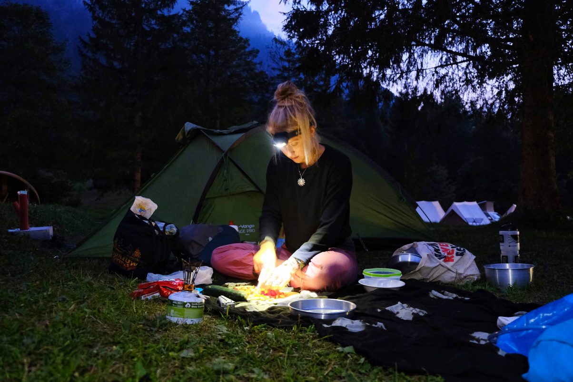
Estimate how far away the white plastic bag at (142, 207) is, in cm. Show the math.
Edge pixels: (134, 198), (157, 208)
Real span: about 21.9 cm
Span in the image = sqrt((157 - 134)^2 + (208 - 198)^2) = 25 px
Focal length: about 450 px
Distance = focal length * real span / span in the image = 450 * 21.9 / 25 = 394.2 cm
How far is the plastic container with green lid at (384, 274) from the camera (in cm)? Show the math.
Edge pixels: (362, 272), (402, 274)
Real span: about 29.3 cm
Span in the image = sqrt((402 - 362)^2 + (274 - 272)^2) = 40 px
Distance = focal length * real span / span in the image = 450 * 29.3 / 40 = 329.6 cm
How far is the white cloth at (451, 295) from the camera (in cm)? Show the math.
Edge pixels: (429, 294), (468, 297)
Real span: about 27.4 cm
Span in the image = sqrt((468 - 429)^2 + (297 - 294)^2) = 39 px
Distance = focal length * real span / span in the image = 450 * 27.4 / 39 = 316.2 cm
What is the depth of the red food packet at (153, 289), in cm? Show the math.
Edge pixels: (130, 293), (182, 288)
Real span: about 33.5 cm
Span in the image = sqrt((182 - 130)^2 + (293 - 288)^2) = 52 px
Distance = focal length * real span / span in the image = 450 * 33.5 / 52 = 289.9 cm
